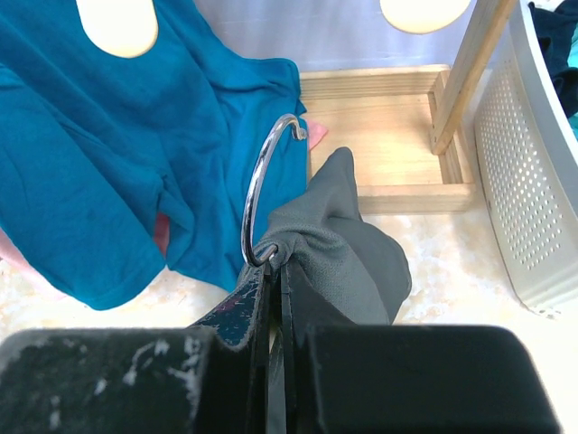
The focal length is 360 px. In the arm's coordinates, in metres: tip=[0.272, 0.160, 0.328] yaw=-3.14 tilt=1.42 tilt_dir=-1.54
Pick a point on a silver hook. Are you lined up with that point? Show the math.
Silver hook: pixel (264, 258)
Where the gripper would land if it went straight down: (280, 268)
Offset right in the image ≈ -0.003 m
Offset up in the image ≈ -0.002 m
Image right, in the arm's axes = (cos(yaw), sin(yaw)) = (cos(-3.14), sin(-3.14)) = (-1.000, -0.002)
Image up, in the arm's axes = (-sin(yaw), cos(yaw)) = (0.002, -1.000)
Move = offset right × image right + offset up × image up = -0.003 × (-1.000, -0.002) + (-0.002) × (0.002, -1.000) = (0.003, 0.002) m
Goal = tip + move = (0.272, 0.160) + (0.003, 0.002) = (0.275, 0.162) m
Length of the move = √(0.003² + 0.002²) = 0.004 m
Lined up (within 0.02 m)? 0.004 < 0.02, so yes
